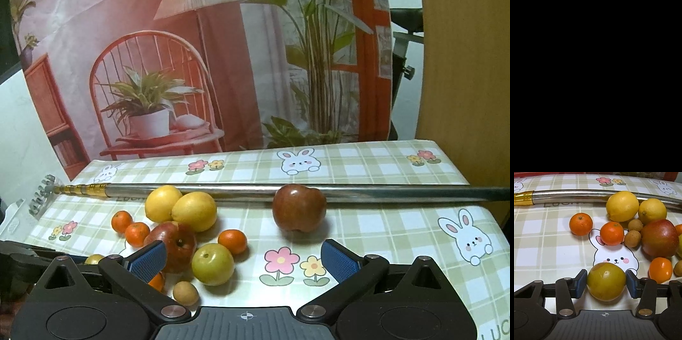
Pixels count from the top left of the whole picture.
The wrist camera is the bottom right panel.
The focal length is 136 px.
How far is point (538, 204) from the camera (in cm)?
24.9
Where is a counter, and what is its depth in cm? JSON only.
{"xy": [527, 236], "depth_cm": 20.3}
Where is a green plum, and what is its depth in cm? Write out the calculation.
Location: (606, 282)
Edge pixels: (588, 273), (623, 290)
Apparent size = √((623 − 588)² + (290 − 273)²) = 39 px
True size ≈ 4.2 cm
Depth = focal length × true size / apparent size = 136 × 4.2 / 39 = 14.6 cm
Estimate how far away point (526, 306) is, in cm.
5.8
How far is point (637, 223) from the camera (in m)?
0.228
